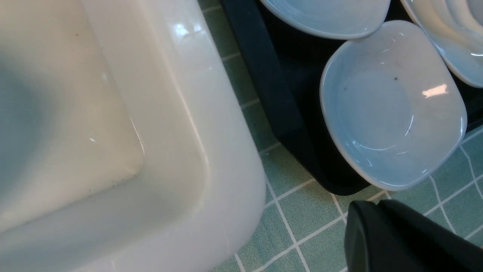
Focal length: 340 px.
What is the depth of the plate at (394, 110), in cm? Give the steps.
Real size ≈ 12.2 cm
Edges: (357, 40), (427, 176)
Size in pixels = sqrt((427 - 357)^2 + (176 - 40)^2) = 153 px
Distance from the camera = focal length * real size / size in pixels = 340 * 12.2 / 153 = 27.1 cm
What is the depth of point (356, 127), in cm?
28.8
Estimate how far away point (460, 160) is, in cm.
32.7
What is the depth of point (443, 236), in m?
0.09
